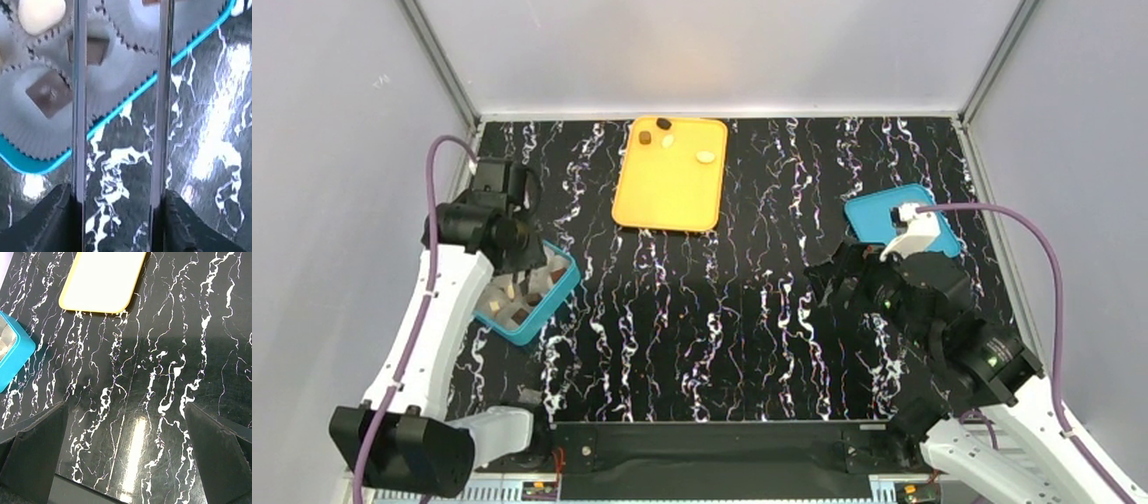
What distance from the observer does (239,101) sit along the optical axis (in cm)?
32.4

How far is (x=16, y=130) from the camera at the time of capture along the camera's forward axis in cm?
31.3

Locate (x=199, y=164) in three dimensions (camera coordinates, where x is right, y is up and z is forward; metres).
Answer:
(0.057, -0.031, 0.340)

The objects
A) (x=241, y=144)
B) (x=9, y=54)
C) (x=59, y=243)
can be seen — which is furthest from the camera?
(x=241, y=144)

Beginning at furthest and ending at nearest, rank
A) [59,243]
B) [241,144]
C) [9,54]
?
[241,144] → [9,54] → [59,243]

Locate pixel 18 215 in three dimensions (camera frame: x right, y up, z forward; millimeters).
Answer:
(-90, -76, 361)

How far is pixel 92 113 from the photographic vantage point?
0.306m

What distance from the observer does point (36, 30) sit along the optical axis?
0.291m

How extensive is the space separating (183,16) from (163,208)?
201 mm

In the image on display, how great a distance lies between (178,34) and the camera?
0.294 m

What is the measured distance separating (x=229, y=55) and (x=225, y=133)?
0.059 meters

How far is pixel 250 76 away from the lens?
318 millimetres

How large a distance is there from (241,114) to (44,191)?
0.549 feet

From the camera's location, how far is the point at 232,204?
348 mm

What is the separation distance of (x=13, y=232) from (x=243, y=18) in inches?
10.13

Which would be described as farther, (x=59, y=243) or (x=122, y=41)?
(x=122, y=41)

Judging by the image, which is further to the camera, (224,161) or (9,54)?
(224,161)

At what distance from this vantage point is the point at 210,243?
92mm

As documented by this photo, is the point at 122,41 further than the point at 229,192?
No

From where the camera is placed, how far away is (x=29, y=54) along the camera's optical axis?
295 millimetres

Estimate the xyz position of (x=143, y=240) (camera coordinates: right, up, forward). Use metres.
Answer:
(0.015, -0.096, 0.361)

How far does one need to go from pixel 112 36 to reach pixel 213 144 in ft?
0.376

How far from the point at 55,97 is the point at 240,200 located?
16.7 cm
